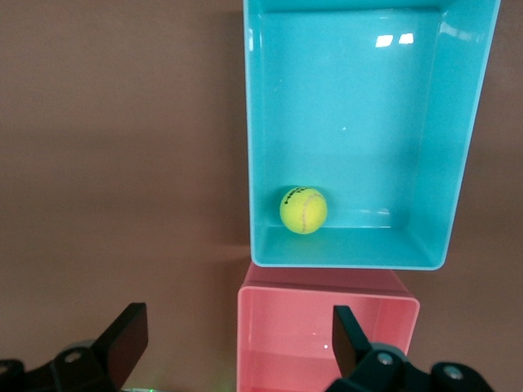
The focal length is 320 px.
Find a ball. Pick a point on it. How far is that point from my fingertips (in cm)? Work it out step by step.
Where the fingertips would meet: pixel (242, 312), depth ≈ 16.4 cm
Ball: pixel (304, 210), depth ≈ 42.1 cm
Forward = object depth - fingertip depth = 42.1 - 16.4 = 25.7 cm
Right of the fingertips ≈ 6.5 cm
Down from the fingertips ≈ -4.2 cm
Straight-line distance = sqrt(forward^2 + right^2 + down^2) = sqrt(25.7^2 + 6.5^2 + (-4.2)^2) = 26.8 cm
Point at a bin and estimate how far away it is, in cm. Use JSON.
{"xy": [462, 155], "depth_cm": 34.9}
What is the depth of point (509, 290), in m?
0.508
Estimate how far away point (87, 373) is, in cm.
9.8
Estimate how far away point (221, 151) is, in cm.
46.2
